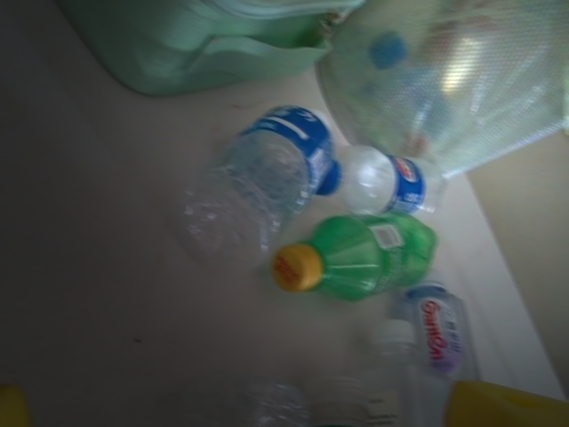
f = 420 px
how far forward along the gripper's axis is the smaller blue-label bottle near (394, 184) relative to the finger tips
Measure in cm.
26.7 centimetres

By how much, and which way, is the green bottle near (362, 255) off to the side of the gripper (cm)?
Right: 8.4 centimetres

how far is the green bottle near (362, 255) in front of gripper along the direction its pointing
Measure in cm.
17.5 centimetres

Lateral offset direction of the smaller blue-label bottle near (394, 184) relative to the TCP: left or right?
Right

